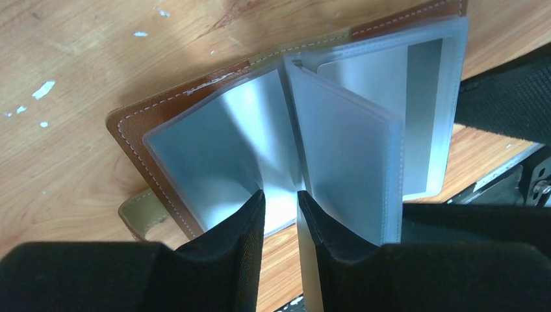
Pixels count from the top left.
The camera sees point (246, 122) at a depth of 13 cm.
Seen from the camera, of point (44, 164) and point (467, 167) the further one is point (467, 167).
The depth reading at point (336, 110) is 9 cm.
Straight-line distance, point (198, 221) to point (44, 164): 7 cm.
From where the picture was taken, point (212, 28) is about 10 cm away.
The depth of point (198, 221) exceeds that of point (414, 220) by 5 cm.
